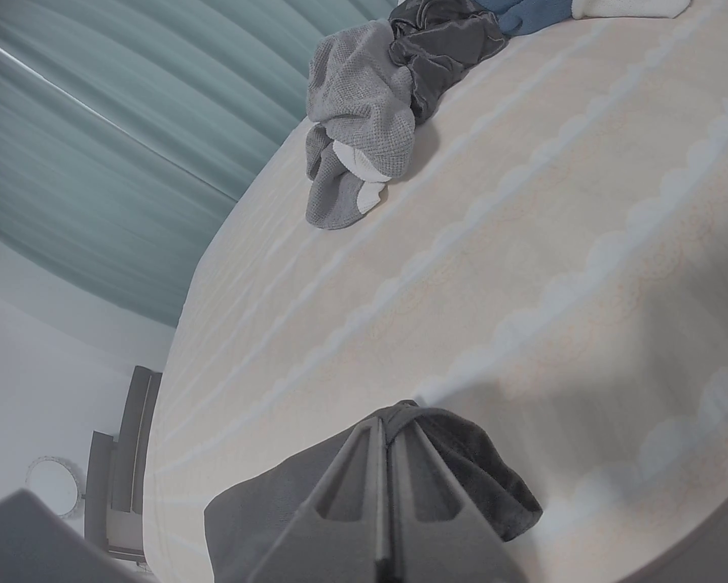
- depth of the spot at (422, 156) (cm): 21.8
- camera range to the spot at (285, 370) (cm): 23.7
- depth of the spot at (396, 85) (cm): 22.1
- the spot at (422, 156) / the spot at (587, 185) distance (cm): 14.7
